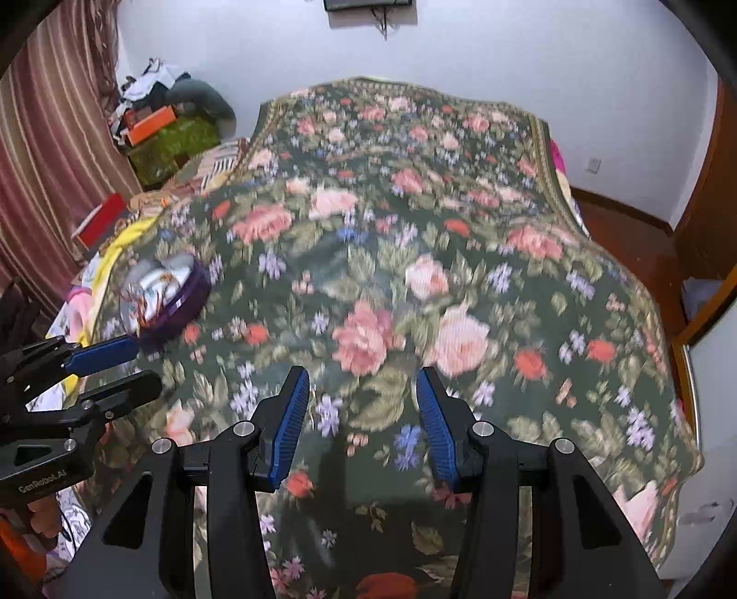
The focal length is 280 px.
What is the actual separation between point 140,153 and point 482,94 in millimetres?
1872

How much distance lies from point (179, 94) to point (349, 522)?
1.797 m

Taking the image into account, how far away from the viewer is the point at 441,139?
517 millimetres

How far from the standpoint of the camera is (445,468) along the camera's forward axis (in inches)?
2.74

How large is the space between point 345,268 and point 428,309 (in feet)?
0.242

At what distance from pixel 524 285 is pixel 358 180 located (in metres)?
0.234

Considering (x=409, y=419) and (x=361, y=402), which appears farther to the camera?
(x=361, y=402)

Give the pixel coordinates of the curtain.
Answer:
(51,152)

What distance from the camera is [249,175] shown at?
49.8 centimetres

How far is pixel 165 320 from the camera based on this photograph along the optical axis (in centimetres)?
20.4

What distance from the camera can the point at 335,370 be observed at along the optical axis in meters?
0.197

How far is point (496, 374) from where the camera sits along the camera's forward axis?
0.457 ft

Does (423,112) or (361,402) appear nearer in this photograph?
(361,402)

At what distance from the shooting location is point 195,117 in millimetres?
1194

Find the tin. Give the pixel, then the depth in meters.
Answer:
(164,297), 0.203 meters

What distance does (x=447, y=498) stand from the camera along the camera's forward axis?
0.328 ft

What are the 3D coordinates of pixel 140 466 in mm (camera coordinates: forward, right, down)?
(52, -61, 45)

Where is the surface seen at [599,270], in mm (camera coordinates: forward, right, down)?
(182, 211, -30)
